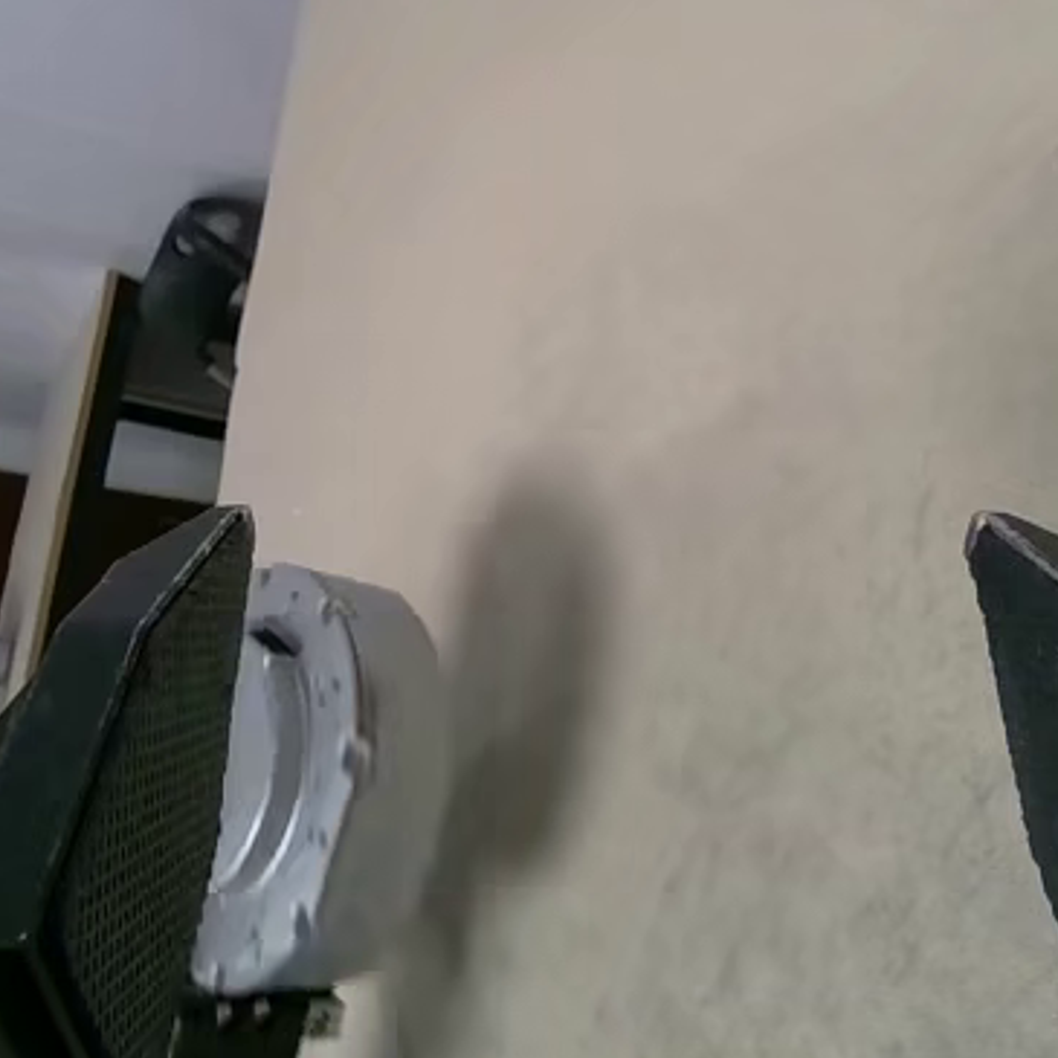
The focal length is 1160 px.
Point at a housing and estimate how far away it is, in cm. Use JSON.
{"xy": [305, 775], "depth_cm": 23.8}
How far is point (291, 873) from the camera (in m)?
0.229
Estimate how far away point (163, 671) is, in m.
0.079
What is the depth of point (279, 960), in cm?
22.6
